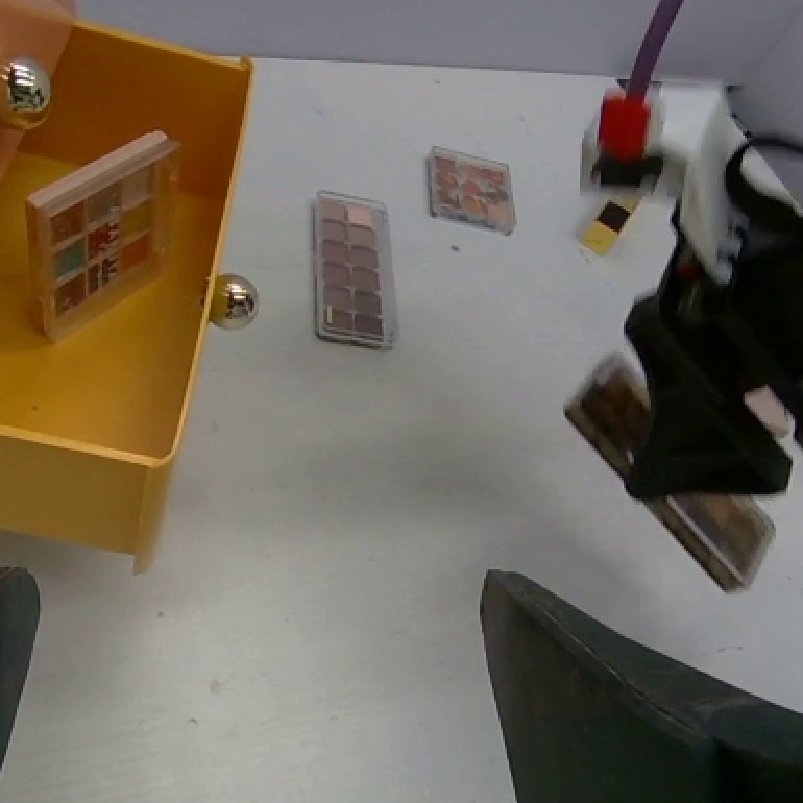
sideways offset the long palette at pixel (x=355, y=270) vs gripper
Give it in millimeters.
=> right: 51
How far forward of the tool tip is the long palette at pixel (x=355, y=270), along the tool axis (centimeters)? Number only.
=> 39.0
